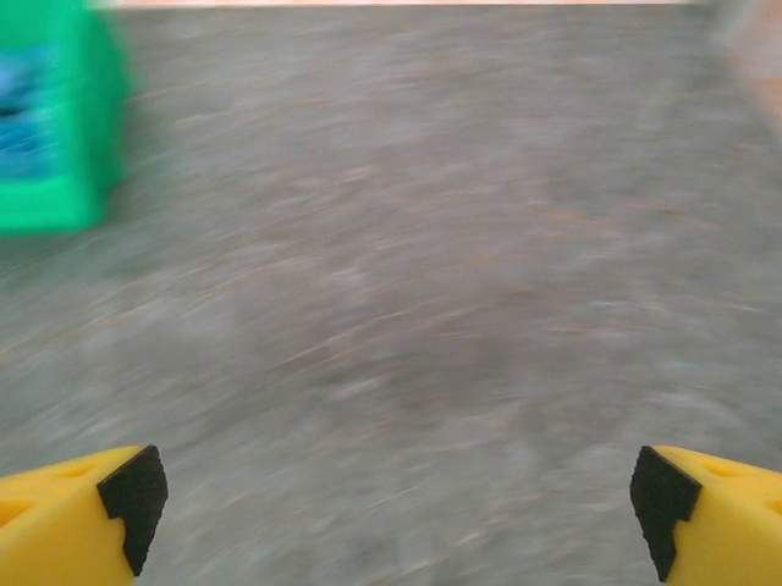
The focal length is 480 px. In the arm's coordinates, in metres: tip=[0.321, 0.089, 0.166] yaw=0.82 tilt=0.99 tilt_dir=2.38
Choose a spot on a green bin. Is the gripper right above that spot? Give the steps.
Green bin: pixel (55, 122)
Going straight down, the gripper lands at: (391, 528)
Gap right in the picture ≈ -0.179 m
Gap up in the picture ≈ 0.187 m
Picture right, in the arm's axes = (cos(yaw), sin(yaw)) = (cos(0.82), sin(0.82)) = (0.682, 0.731)
Picture up, in the arm's axes = (-sin(yaw), cos(yaw)) = (-0.731, 0.682)
Move = gap right × picture right + gap up × picture up = -0.179 × (0.682, 0.731) + 0.187 × (-0.731, 0.682) = (-0.259, -0.003) m
Goal = tip + move = (0.321, 0.089) + (-0.259, -0.003) = (0.062, 0.086) m
Length of the move = √((-0.259)² + (-0.003)²) = 0.259 m
Lined up (within 0.02 m)? 0.259 ≥ 0.02, so no
